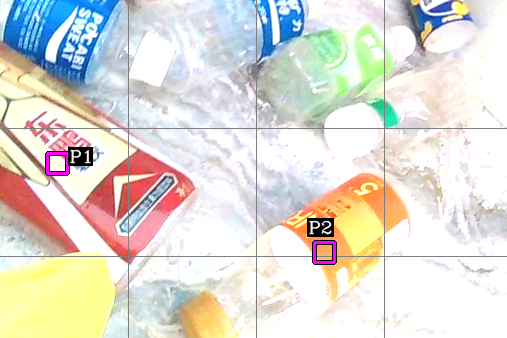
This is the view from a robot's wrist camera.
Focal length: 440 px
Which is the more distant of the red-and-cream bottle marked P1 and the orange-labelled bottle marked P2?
orange-labelled bottle
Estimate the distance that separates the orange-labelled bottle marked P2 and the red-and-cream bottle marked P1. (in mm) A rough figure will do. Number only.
148
